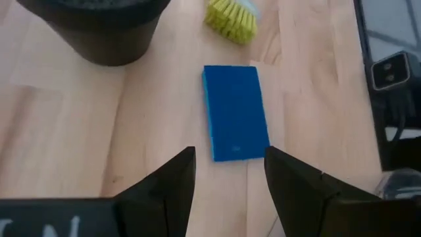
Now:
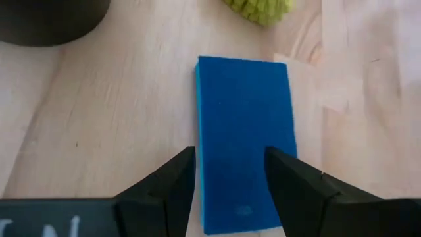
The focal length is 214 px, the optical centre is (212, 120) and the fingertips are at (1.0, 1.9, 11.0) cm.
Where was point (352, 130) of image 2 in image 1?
[304, 106]
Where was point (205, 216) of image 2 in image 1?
[214, 152]
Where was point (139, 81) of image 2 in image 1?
[170, 83]
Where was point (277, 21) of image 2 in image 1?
[250, 40]
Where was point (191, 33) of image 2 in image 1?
[197, 52]
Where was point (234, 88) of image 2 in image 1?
[226, 83]
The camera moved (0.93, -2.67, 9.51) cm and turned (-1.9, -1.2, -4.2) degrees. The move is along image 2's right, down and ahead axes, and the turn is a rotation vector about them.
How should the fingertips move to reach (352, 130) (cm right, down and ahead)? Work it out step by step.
In image 1: (304, 106)
Lens distortion: small
Corrected for the turn = (304, 106) rotated by (1.9, 1.2, 4.2) degrees = (311, 106)
Parallax in x = 311 - 352 = -41 px
Pixels from centre = 311 - 212 = 99 px
Depth = (focal length * move right - pixels from centre * move ahead) / parallax = (214 * 0.93 - 99 * 9.51) / (-41) = (199.02 - 941.49) / (-41) = -742.47 / (-41) = 18.1 cm
Right of the camera: about 12.0 cm
Down from the camera: about 0.8 cm
From the fingertips = (right, down, depth) - fingertips = (12.0, 0.8, 18.1) - (1.0, 1.9, 11.0) = (11.0, -1.1, 7.1) cm
Would closing now pinch that exact spot? no
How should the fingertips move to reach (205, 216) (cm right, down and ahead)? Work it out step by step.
In image 1: (214, 152)
Lens distortion: small
Corrected for the turn = (214, 152) rotated by (1.9, 1.2, 4.2) degrees = (216, 145)
Parallax in y = 145 - 216 = -71 px
Pixels from centre = 145 - 120 = 25 px
Depth = (focal length * move down - pixels from centre * move ahead) / parallax = (214 * (-2.67) - 25 * 9.51) / (-71) = (-571.38 - 237.75) / (-71) = -809.13 / (-71) = 11.4 cm
Right of the camera = (x - centre x) * depth / focal length = (205 - 212) * 11.4 / 214 = -0.4 cm
Down from the camera = (y - centre y) * depth / focal length = (216 - 120) * 11.4 / 214 = 5.1 cm
From the fingertips = (right, down, depth) - fingertips = (-0.4, 5.1, 11.4) - (1.0, 1.9, 11.0) = (-1.4, 3.2, 0.4) cm
Would closing now pinch that exact spot? no
